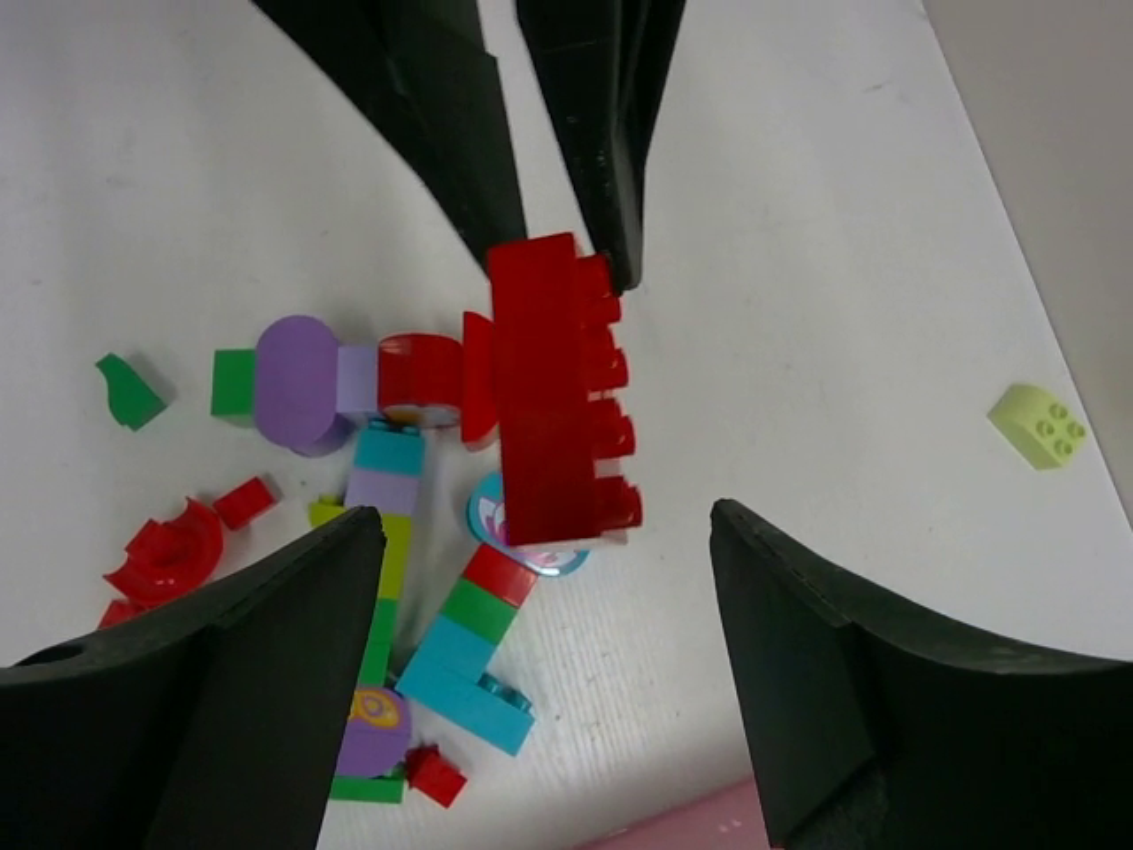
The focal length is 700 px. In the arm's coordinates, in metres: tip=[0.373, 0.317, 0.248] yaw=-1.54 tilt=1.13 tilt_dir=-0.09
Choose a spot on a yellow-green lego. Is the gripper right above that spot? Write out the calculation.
Yellow-green lego: at (1036, 424)
Spot straight below the gripper: (545, 520)
Gap right in the picture ~ 0.345 m
Gap up in the picture ~ 0.083 m
Picture right, in the arm's axes = (cos(yaw), sin(yaw)) = (cos(-1.54), sin(-1.54)) = (0.031, -1.000)
Picture up, in the arm's axes = (-sin(yaw), cos(yaw)) = (1.000, 0.031)
Move = gap right * picture right + gap up * picture up = 0.345 * (0.031, -1.000) + 0.083 * (1.000, 0.031) = (0.094, -0.342) m
New position = tip + move = (0.373, 0.317) + (0.094, -0.342) = (0.467, -0.025) m
Length of the move = sqrt(0.094**2 + (-0.342)**2) = 0.355 m
Lined up (within 0.02 m)? 0.355 >= 0.02, so no
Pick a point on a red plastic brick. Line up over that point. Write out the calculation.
Red plastic brick: at (250, 500)
Spot straight below the gripper: (545, 520)
Gap right in the picture ~ -0.101 m
Gap up in the picture ~ 0.032 m
Picture right, in the arm's axes = (cos(yaw), sin(yaw)) = (cos(-1.54), sin(-1.54)) = (0.031, -1.000)
Picture up, in the arm's axes = (-sin(yaw), cos(yaw)) = (1.000, 0.031)
Move = gap right * picture right + gap up * picture up = -0.101 * (0.031, -1.000) + 0.032 * (1.000, 0.031) = (0.029, 0.102) m
New position = tip + move = (0.373, 0.317) + (0.029, 0.102) = (0.402, 0.419) m
Length of the move = sqrt(0.029**2 + 0.102**2) = 0.106 m
Lined up before moving (within 0.02 m)? 0.106 >= 0.02, so no
